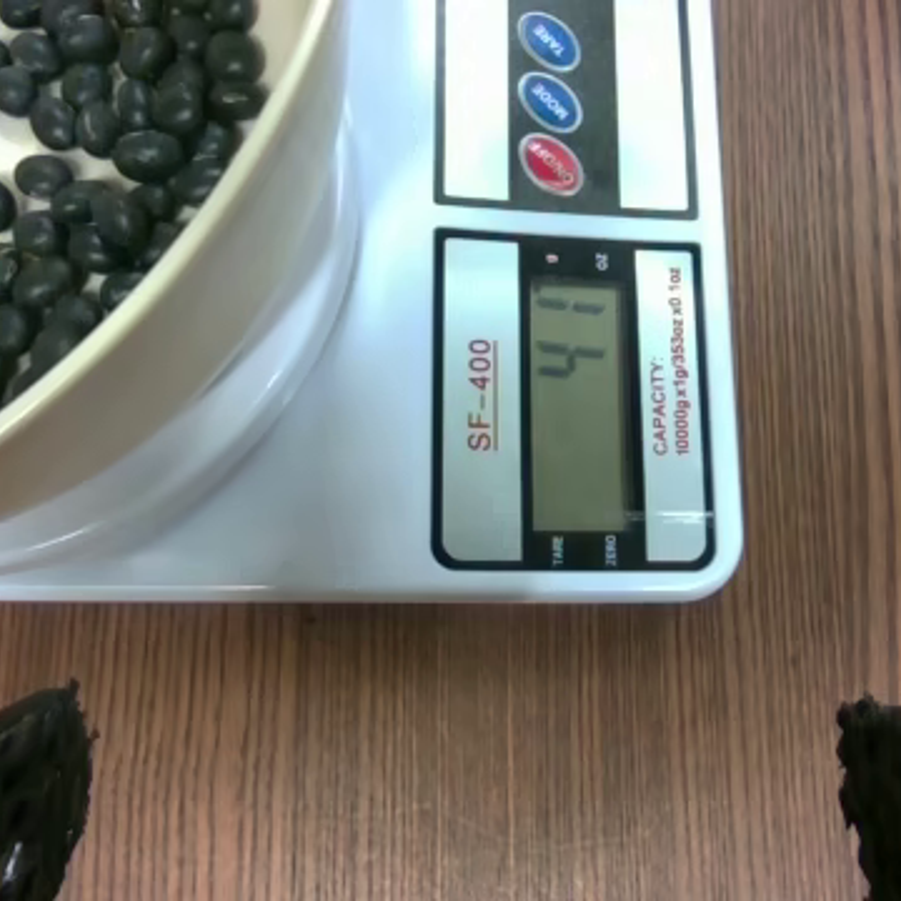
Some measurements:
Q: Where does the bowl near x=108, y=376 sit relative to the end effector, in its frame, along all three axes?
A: left: 3.5 centimeters; up: 4.4 centimeters; forward: 0.2 centimeters
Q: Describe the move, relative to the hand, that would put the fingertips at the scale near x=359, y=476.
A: left: 2.3 centimeters; up: 0.0 centimeters; forward: 6.6 centimeters
